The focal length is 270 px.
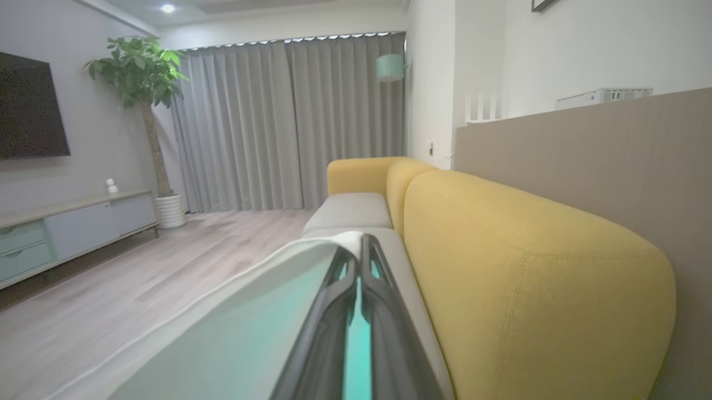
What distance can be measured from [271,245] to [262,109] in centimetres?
199.7

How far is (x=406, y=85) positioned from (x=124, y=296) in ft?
10.708

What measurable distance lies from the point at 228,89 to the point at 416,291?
3624 mm

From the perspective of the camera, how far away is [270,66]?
10.889ft

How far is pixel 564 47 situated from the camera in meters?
0.983

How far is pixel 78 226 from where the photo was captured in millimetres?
2025

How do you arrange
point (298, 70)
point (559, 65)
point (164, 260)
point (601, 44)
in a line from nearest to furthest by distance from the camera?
point (601, 44) < point (559, 65) < point (164, 260) < point (298, 70)

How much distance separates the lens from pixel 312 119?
11.508 ft

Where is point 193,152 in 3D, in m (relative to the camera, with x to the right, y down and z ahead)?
(-2.212, -0.947, 3.682)

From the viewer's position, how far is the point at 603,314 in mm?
411

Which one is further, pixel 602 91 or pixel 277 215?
pixel 277 215

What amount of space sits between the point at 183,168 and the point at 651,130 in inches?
173.61

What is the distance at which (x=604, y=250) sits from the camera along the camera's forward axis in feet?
1.336

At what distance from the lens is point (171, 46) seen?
3.214 metres

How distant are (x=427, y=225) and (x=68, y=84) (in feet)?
10.838

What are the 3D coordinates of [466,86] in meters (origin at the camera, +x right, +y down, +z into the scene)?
(0.632, -0.781, 1.558)

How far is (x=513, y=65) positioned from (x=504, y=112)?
0.234 m

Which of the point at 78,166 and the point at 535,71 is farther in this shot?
the point at 78,166

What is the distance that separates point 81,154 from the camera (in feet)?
7.828

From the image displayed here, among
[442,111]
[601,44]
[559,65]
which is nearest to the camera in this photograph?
[601,44]

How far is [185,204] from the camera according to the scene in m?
3.779

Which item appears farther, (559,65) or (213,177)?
(213,177)

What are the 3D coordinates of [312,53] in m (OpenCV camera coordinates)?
(-0.525, -2.042, 3.281)
